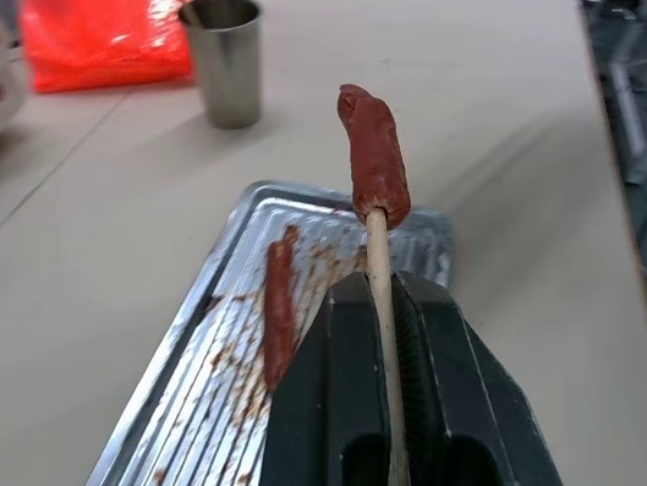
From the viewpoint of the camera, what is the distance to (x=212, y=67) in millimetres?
379

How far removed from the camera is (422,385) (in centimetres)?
6.3

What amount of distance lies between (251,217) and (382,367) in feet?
0.88

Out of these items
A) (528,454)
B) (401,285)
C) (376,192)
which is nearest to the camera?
(528,454)

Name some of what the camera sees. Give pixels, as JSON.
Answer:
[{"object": "skewer", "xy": [384, 318]}]

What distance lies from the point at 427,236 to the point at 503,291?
0.193 feet

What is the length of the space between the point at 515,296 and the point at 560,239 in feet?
0.22

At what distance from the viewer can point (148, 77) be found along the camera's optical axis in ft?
1.51

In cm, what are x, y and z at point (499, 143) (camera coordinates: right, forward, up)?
(14.4, 38.9, 8.1)

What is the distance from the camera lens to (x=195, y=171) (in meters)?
0.37

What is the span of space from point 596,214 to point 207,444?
0.29 m

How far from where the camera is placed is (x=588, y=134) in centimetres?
40.4

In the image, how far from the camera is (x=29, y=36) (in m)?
0.46

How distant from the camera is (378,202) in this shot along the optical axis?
0.372 ft

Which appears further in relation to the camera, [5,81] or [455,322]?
[5,81]

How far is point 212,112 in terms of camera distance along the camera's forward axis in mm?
404

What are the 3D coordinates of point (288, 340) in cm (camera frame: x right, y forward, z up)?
(-1.8, 25.4, -5.2)

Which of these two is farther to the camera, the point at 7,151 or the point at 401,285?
the point at 7,151
